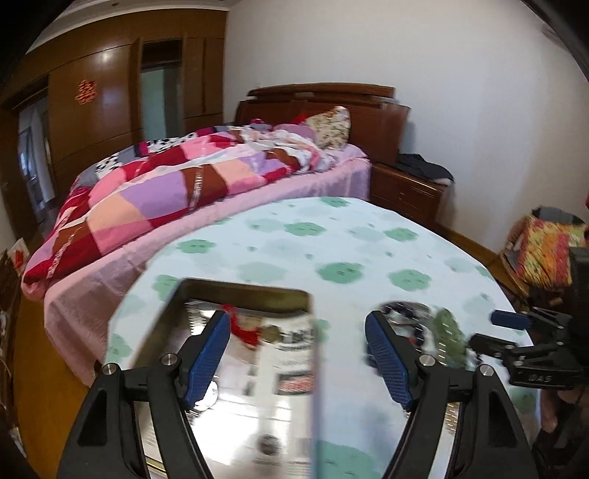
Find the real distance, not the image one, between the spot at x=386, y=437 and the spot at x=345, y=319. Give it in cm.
14.4 cm
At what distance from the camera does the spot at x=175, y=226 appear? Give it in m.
0.695 m
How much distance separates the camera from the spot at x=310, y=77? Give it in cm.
171.6 cm
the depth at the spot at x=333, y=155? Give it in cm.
134.9 cm
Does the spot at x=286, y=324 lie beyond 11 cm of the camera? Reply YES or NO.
YES
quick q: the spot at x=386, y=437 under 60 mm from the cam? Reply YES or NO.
NO
